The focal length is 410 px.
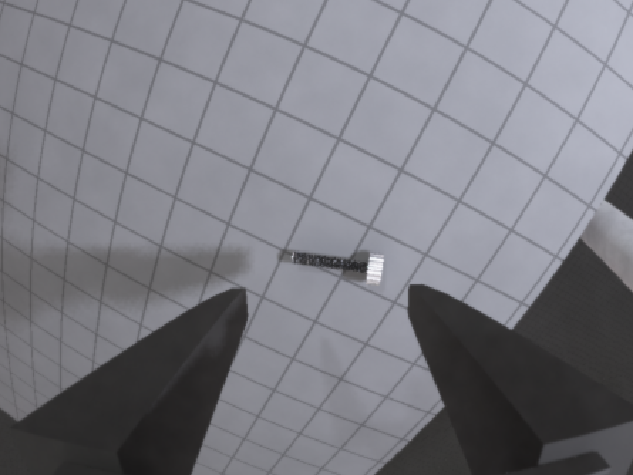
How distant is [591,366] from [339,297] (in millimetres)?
1486

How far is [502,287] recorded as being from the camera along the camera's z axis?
29.9 centimetres

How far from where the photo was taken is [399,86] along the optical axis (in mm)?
252

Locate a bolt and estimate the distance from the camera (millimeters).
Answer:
(367, 268), 289 millimeters

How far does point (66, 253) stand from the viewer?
346 mm

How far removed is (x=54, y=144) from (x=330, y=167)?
9.49 inches

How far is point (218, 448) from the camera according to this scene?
0.429 meters

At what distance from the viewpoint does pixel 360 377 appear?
1.157 ft

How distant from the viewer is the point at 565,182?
0.259 metres

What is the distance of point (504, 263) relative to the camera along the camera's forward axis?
29.1cm

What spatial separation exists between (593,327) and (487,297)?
1284 mm

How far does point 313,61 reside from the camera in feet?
0.828

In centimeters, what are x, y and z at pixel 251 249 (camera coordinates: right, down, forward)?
(-5.1, 0.9, 31.5)

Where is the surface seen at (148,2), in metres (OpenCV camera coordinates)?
(-0.122, -0.170, 0.246)
